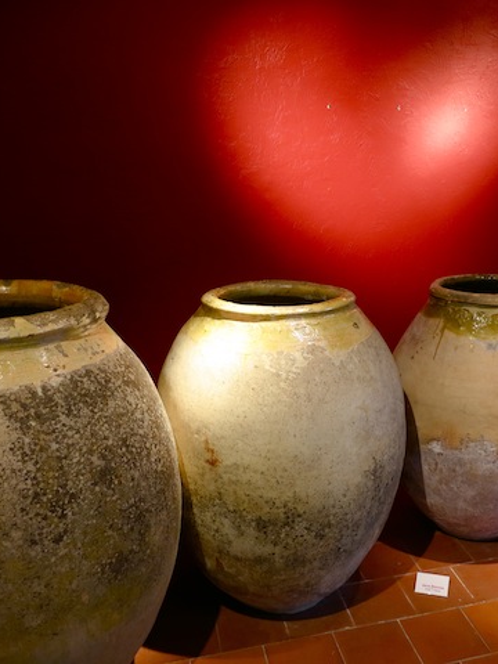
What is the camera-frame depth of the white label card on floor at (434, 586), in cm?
280.7
